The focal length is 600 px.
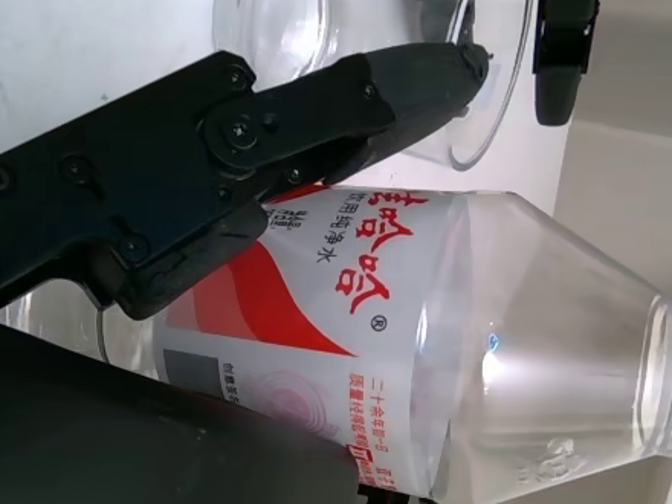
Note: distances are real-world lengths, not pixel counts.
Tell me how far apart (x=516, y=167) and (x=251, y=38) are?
17.59 inches

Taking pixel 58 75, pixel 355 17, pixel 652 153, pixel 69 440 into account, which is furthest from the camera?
pixel 652 153

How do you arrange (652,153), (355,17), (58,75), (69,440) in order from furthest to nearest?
(652,153), (355,17), (58,75), (69,440)

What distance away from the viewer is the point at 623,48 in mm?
855

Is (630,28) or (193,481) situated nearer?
(193,481)

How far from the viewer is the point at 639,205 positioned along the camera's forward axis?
31.82 inches

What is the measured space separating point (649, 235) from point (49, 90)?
81.0cm

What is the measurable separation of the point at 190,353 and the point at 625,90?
34.73 inches

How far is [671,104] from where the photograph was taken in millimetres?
823

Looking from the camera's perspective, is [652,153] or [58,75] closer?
[58,75]

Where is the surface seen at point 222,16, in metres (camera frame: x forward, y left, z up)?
(0.184, 0.034, 0.070)

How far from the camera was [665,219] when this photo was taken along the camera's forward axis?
0.796 metres

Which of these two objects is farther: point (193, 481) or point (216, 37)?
point (216, 37)

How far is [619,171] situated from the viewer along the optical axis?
2.696 ft

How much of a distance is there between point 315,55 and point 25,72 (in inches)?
4.00

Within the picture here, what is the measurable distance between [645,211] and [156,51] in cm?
78.2

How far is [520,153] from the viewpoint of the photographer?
1.894ft

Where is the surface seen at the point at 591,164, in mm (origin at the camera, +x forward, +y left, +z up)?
(833, -346, 118)

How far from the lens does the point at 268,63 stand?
195 mm

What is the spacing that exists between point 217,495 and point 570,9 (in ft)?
0.776

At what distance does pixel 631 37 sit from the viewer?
2.804 ft

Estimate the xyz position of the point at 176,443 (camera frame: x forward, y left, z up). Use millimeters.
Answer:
(64, 17, -21)

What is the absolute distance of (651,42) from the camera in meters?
0.846
